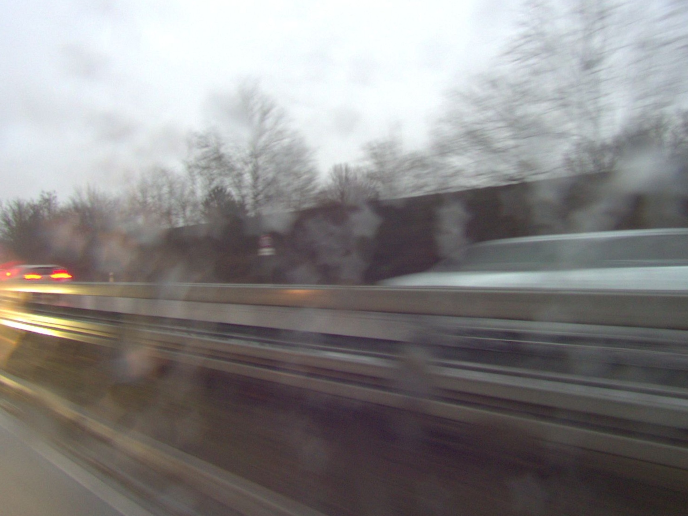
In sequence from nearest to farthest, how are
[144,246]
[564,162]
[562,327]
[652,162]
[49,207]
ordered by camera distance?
[562,327], [652,162], [564,162], [144,246], [49,207]

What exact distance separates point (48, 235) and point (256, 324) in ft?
196

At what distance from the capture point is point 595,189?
20.0 meters

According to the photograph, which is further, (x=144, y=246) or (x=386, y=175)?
(x=144, y=246)

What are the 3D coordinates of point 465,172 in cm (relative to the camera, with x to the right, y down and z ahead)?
(549, -379, 2132)

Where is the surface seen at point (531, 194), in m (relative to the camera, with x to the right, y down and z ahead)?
(8.60, -2.82, 21.61)

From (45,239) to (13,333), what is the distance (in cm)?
5877

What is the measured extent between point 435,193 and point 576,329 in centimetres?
2231

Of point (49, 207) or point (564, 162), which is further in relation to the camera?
point (49, 207)

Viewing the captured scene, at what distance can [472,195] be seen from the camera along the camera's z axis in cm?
2292

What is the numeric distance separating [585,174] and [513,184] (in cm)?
335

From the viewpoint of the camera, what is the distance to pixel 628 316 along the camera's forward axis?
8.52 ft

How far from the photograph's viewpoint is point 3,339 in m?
9.41

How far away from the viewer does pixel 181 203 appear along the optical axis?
41616mm

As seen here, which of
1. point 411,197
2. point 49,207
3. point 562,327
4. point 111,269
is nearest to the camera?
point 562,327

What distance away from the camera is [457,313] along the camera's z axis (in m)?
3.21

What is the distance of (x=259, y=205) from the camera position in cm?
3246

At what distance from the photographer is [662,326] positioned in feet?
8.15

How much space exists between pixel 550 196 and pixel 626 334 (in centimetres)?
1942

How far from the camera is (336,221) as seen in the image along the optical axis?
87.8 ft

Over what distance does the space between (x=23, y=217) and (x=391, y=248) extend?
76.7m

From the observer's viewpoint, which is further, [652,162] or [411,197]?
[411,197]

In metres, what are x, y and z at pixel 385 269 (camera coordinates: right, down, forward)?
(2.16, 0.59, 24.30)
